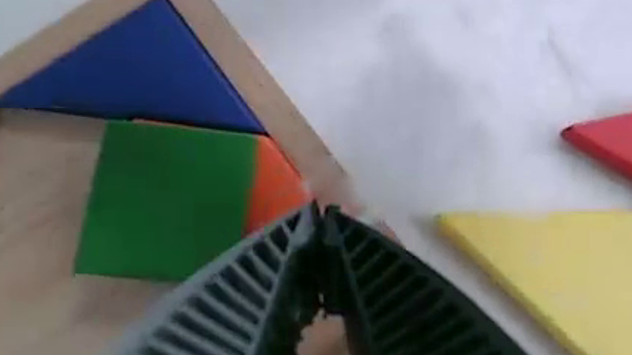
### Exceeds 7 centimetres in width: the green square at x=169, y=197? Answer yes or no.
No

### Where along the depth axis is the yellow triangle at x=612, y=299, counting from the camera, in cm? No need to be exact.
~16 centimetres

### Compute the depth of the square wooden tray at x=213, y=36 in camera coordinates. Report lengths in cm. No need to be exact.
~17 centimetres

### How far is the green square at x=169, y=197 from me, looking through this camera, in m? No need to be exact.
~0.15 metres

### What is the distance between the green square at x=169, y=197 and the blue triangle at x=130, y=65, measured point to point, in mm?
~39 millimetres

